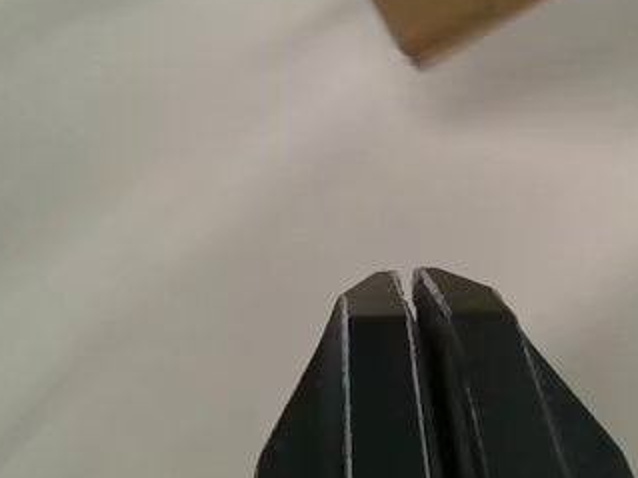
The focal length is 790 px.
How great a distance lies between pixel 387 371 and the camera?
0.232 feet

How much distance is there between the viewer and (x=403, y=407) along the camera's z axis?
67 millimetres

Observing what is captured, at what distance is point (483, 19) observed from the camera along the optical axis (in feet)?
0.749

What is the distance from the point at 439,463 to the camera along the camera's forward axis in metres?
0.063

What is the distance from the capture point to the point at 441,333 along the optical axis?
0.075 metres

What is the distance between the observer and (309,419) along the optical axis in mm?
68

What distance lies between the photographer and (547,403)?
67 mm

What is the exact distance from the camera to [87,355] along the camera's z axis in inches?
10.16

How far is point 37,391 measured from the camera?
254 millimetres
